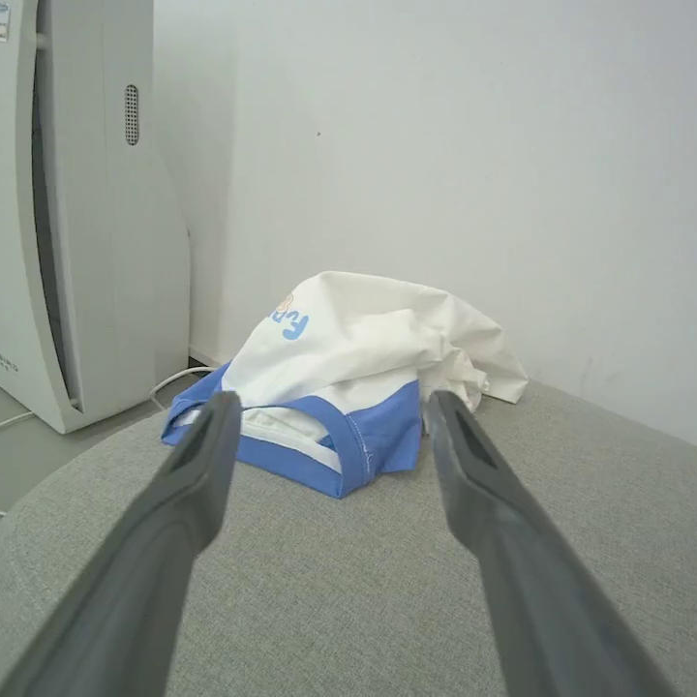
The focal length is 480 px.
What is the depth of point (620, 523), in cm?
31.9
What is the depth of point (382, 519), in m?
0.303
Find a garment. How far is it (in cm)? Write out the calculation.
Location: (368, 342)
Opposite edges: (280, 304), (389, 471)
Size in the image = sqrt((389 - 280)**2 + (471 - 304)**2) = 199 px
True size ~ 15.9 cm
Distance from the camera = focal length * true size / size in the image = 480 * 15.9 / 199 = 38.4 cm
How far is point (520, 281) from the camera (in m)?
0.700
